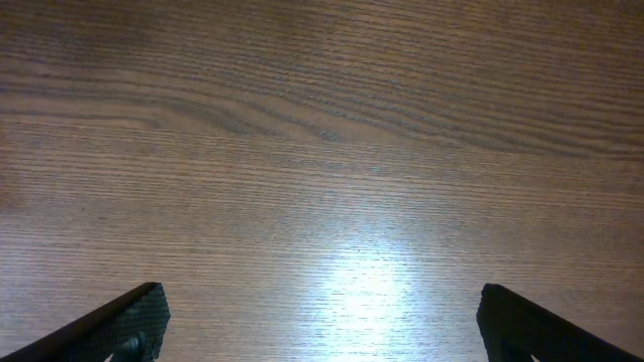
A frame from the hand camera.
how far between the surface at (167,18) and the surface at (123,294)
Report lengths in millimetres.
160 millimetres
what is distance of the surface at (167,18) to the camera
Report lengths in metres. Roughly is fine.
0.16 metres
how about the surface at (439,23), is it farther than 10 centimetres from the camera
yes
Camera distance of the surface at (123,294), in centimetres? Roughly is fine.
20 centimetres
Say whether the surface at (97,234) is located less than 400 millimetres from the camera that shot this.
yes
